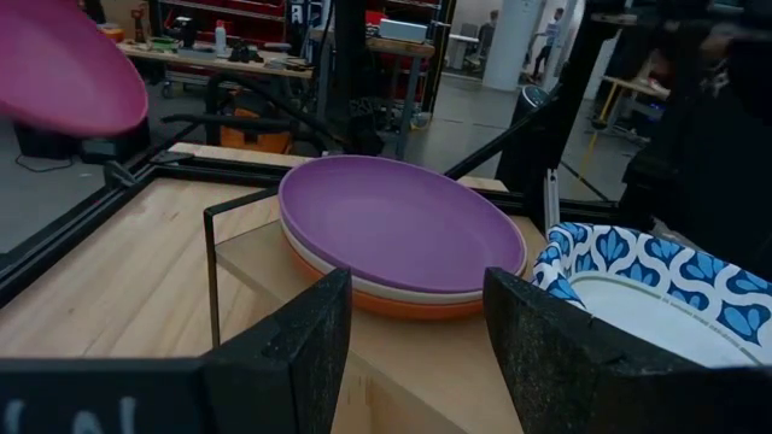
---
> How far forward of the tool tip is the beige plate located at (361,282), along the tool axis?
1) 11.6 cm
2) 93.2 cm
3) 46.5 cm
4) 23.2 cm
1)
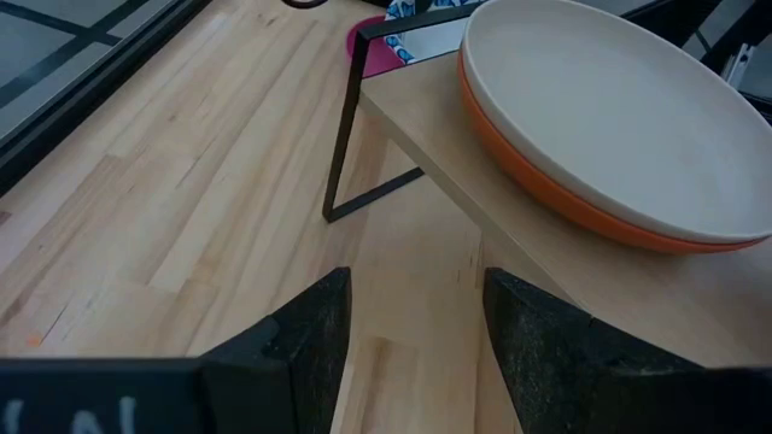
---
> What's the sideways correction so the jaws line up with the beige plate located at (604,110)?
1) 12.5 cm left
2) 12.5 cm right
2)
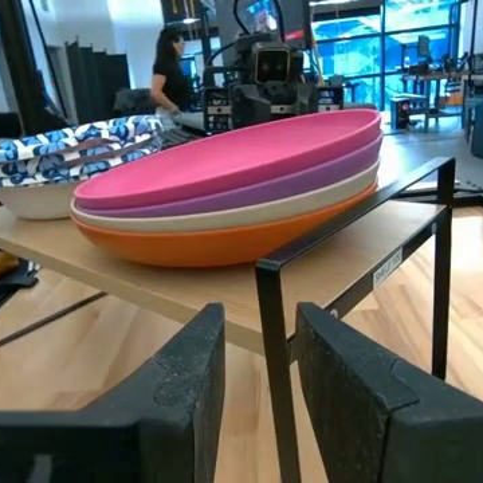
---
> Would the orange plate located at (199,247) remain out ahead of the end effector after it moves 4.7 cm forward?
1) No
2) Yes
2)
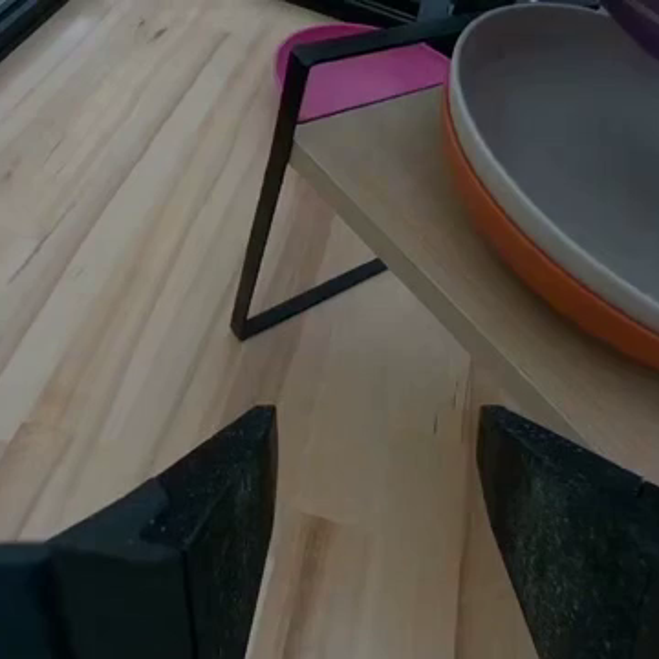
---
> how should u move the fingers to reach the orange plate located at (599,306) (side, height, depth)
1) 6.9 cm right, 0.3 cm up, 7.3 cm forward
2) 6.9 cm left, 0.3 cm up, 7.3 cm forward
1)
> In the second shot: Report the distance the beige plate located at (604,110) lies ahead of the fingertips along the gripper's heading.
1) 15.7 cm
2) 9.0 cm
1)
